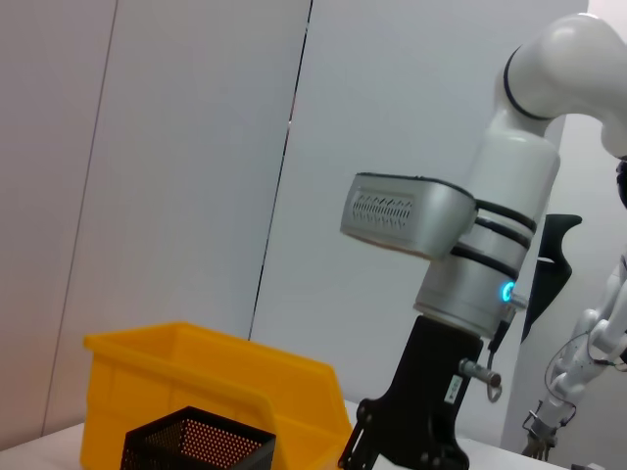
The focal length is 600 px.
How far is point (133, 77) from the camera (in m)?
0.612
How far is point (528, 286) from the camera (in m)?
0.821
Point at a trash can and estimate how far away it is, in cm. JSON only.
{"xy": [197, 377], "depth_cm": 47.2}
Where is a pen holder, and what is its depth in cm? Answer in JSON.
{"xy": [197, 441], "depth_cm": 42.2}
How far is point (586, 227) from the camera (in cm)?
224.7
